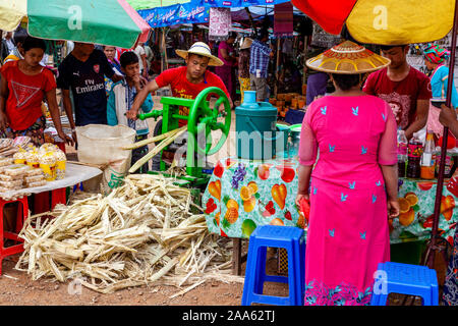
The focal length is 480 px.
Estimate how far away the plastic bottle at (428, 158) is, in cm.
356.2
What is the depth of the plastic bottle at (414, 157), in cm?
353.3
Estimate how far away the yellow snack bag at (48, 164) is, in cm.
446.5
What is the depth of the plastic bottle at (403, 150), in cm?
361.9
